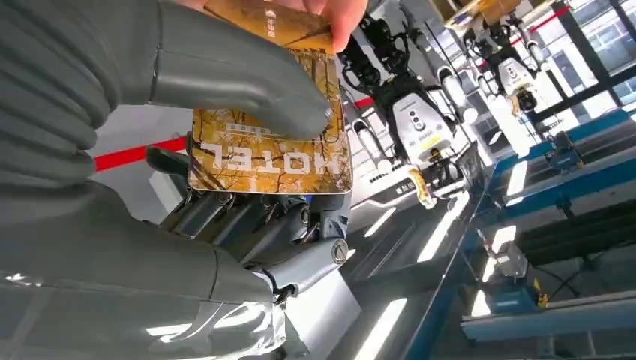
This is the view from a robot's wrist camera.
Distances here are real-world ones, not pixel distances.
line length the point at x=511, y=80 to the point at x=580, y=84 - 2.10 meters
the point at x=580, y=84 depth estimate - 4.56 meters
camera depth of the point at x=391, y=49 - 1.95 meters
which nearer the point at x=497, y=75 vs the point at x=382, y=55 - the point at x=382, y=55
